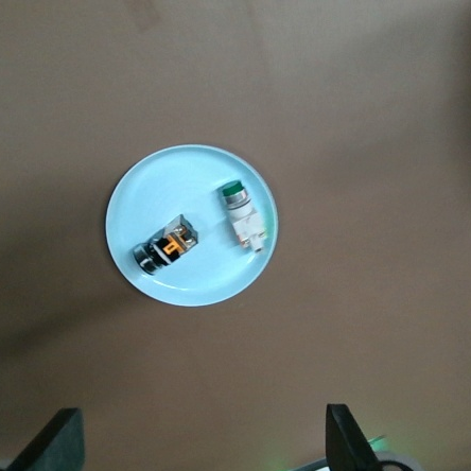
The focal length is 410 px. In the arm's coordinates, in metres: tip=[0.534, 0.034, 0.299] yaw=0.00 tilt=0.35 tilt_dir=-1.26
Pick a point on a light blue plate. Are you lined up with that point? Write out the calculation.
Light blue plate: at (177, 180)
Where the gripper would land: (191, 199)
Offset right in the image ≈ -0.014 m
Offset up in the image ≈ 0.021 m
Image right, in the arm's axes = (cos(yaw), sin(yaw)) = (cos(0.00), sin(0.00)) = (1.000, 0.000)
Image up, in the arm's axes = (-sin(yaw), cos(yaw)) = (0.000, 1.000)
Move = offset right * image right + offset up * image up = -0.014 * (1.000, 0.000) + 0.021 * (0.000, 1.000) = (-0.014, 0.021) m
New position = tip + move = (0.534, 0.034) + (-0.014, 0.021) = (0.520, 0.055) m
Length of the move = sqrt((-0.014)^2 + 0.021^2) = 0.025 m
Lined up (within 0.02 m)? 0.025 >= 0.02, so no
